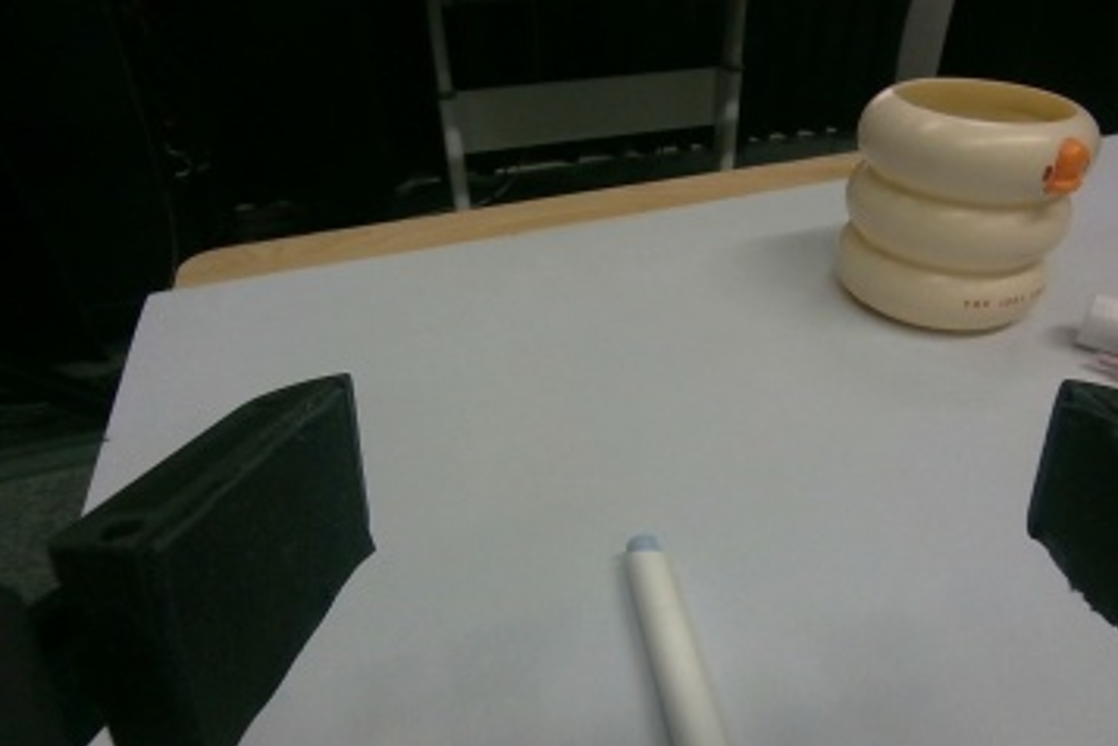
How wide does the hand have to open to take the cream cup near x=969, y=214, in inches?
It's about 3.8 in across.
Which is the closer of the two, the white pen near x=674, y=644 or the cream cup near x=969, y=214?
Closer: the white pen
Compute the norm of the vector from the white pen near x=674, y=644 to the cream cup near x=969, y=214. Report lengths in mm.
Best guess: 223 mm.
